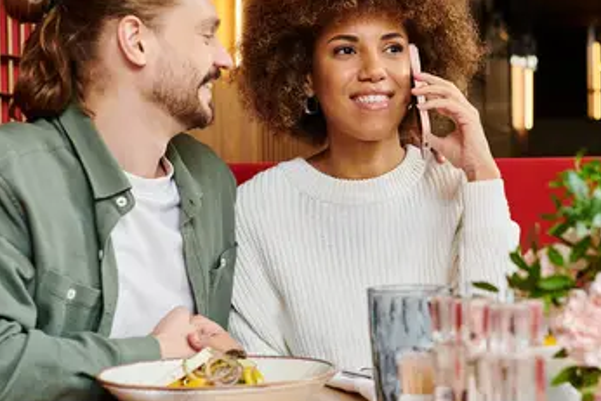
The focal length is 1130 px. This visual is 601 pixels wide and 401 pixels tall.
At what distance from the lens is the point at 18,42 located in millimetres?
4724

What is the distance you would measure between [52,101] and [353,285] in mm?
575

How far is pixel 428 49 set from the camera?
213cm

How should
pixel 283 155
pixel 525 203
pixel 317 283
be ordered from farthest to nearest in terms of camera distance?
pixel 283 155
pixel 525 203
pixel 317 283

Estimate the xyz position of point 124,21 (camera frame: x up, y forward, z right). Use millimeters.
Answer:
(292, 1863, -287)

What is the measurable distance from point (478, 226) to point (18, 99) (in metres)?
0.77

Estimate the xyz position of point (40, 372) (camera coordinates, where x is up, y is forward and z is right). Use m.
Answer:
(-0.21, 1.42, -0.32)

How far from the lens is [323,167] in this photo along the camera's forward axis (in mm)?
2071

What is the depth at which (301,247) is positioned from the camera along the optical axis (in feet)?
6.35

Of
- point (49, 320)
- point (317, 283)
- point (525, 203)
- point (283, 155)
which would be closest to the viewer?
point (49, 320)

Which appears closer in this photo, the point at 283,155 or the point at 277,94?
the point at 277,94

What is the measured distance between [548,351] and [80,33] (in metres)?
1.10

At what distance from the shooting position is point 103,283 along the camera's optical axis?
1666mm

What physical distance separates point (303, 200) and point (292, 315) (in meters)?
0.21

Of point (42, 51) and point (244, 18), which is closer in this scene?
point (42, 51)

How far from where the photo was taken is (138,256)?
1.80 meters

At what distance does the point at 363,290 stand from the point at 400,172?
230 millimetres

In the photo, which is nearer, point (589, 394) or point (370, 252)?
point (589, 394)

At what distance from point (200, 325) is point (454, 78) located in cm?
80

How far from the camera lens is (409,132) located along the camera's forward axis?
83.9 inches

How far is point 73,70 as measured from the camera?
1917 millimetres

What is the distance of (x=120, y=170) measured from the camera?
172 centimetres

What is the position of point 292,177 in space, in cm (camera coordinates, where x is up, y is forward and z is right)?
(4, 201, -1)
